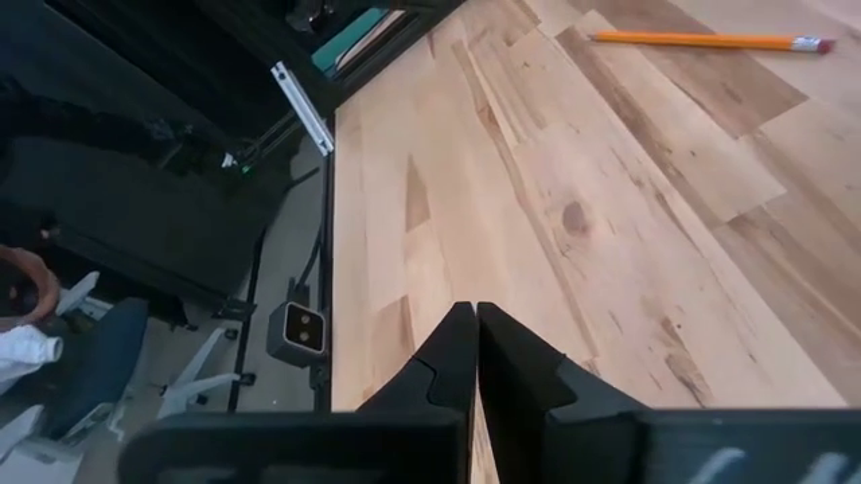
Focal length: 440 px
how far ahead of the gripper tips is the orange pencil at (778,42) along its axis ~21.7 centimetres
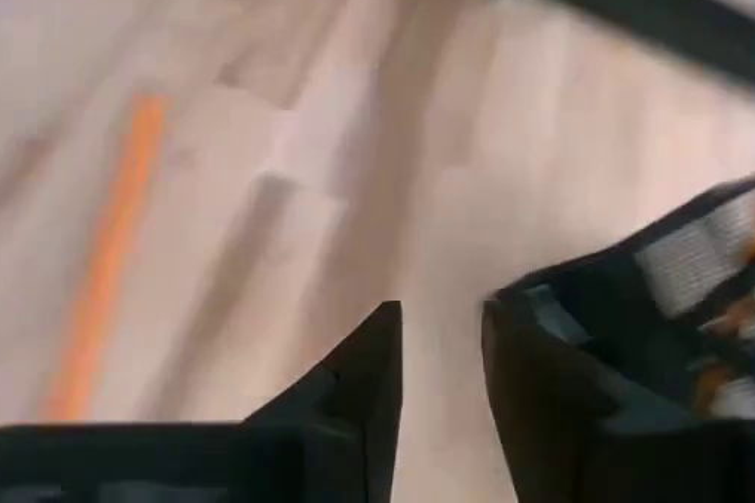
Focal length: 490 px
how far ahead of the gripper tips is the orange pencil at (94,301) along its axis ~8.4 centimetres
